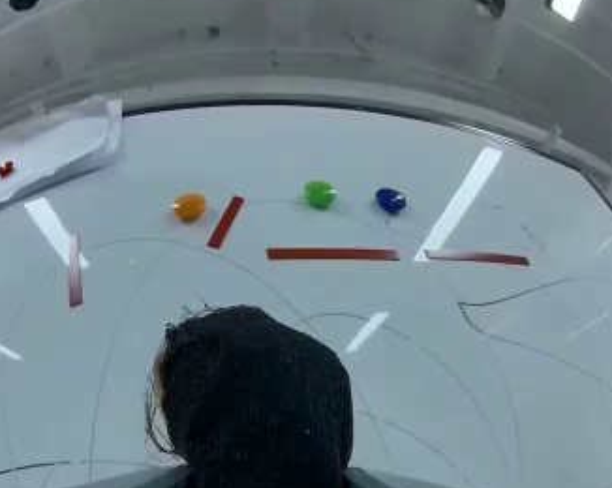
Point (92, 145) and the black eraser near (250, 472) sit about 39.1 cm from each other.
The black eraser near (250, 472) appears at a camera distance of 7.1 cm.
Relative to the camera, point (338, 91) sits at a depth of 144.4 cm.
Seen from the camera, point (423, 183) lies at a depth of 32.3 cm.
